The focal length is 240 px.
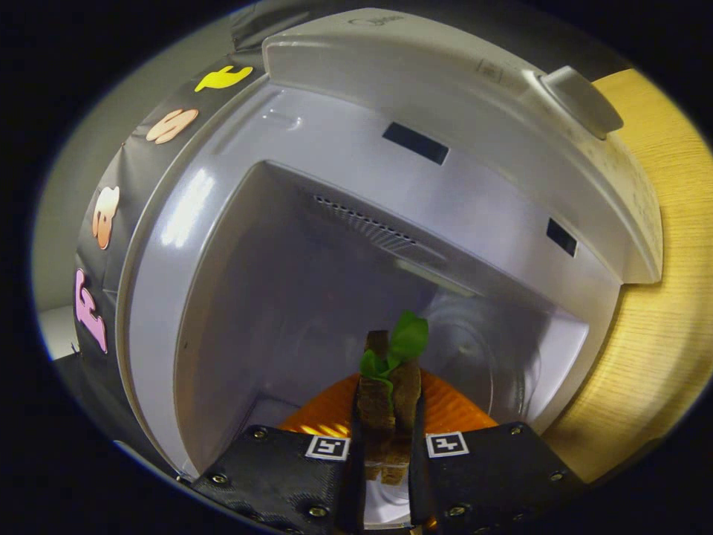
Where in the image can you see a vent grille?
(366, 222)

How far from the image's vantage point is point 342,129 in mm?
69

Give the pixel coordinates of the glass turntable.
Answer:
[492,350]

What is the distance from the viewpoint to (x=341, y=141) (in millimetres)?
69

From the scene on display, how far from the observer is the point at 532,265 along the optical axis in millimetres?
79

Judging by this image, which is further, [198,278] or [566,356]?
[566,356]

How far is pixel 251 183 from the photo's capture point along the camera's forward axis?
0.07m

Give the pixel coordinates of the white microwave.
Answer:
(425,82)

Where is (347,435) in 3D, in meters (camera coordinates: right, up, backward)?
(-0.006, -0.069, -0.068)

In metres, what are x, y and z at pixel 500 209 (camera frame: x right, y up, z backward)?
(0.051, 0.025, -0.075)

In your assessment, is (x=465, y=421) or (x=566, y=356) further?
(x=566, y=356)

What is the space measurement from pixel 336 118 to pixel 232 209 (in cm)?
4.8

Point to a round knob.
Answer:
[581,100]

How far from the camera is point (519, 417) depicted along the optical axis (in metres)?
0.09

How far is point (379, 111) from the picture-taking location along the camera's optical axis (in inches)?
2.69

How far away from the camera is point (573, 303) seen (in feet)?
0.27

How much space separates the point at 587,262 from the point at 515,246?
0.178 ft

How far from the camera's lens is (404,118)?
6.9cm

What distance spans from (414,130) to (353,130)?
2.1cm

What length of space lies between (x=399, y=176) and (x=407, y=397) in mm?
103

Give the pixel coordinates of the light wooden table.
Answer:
[686,261]

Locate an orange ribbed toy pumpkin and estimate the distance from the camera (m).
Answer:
[458,412], 0.077 m
